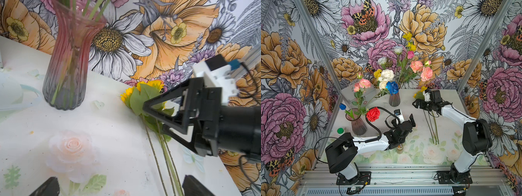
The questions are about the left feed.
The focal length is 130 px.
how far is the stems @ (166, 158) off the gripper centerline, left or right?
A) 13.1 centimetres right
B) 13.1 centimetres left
A)
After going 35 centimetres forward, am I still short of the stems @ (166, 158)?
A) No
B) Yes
A)
